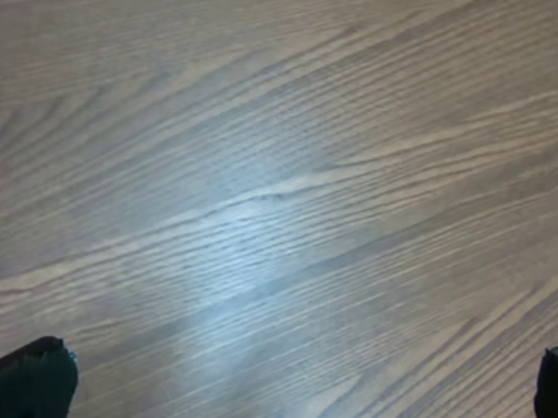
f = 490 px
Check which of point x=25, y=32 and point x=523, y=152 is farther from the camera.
point x=523, y=152
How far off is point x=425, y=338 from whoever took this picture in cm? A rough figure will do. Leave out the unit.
40
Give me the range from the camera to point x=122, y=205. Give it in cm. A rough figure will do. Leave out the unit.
38
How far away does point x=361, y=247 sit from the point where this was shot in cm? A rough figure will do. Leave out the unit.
41
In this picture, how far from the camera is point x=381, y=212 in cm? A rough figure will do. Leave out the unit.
42
